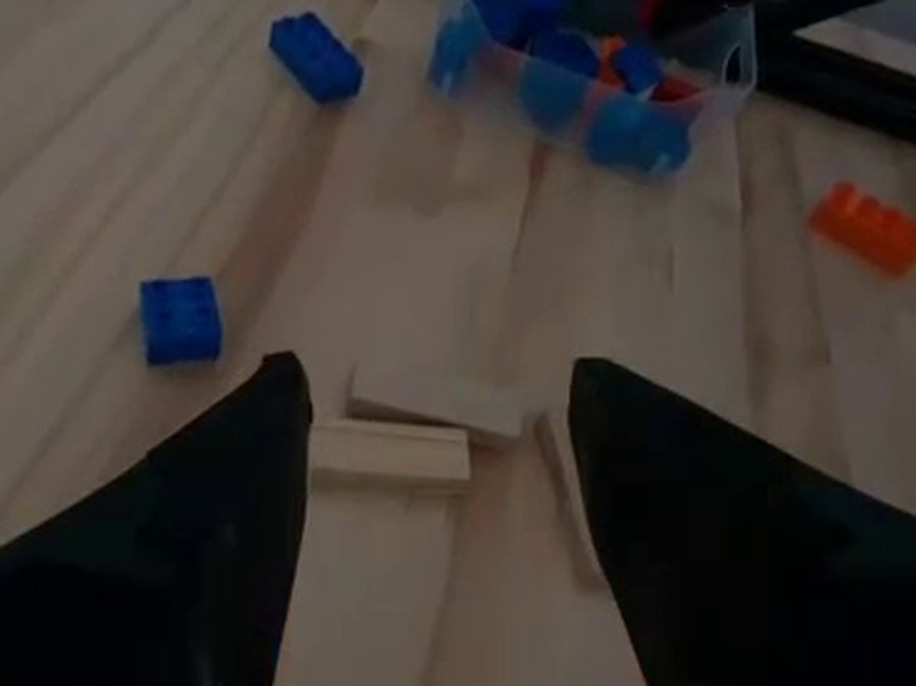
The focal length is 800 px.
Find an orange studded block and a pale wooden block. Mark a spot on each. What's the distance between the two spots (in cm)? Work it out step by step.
Orange studded block: pixel (857, 221), depth ≈ 50.7 cm
Pale wooden block: pixel (402, 395), depth ≈ 34.8 cm
Gap in the image plane ≈ 30.7 cm
Depth gap = 50.7 − 34.8 = 15.9 cm
Straight-line distance = √(gap in the image plane² + depth gap²) = √(30.7² + 15.9²) = 34.6 cm
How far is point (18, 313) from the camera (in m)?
0.353
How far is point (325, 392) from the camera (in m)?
0.359
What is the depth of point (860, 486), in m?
0.387
